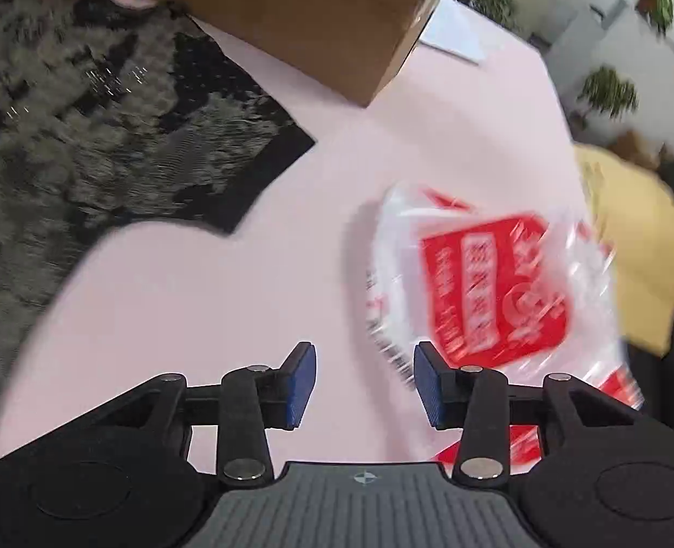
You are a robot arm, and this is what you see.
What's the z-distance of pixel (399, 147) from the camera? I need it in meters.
around 0.454 m

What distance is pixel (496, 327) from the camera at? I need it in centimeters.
around 31.7 cm

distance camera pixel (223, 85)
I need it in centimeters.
around 41.1 cm

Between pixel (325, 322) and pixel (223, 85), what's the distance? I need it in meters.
around 0.293 m

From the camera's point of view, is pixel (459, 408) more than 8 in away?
no

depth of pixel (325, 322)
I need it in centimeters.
around 31.8 cm

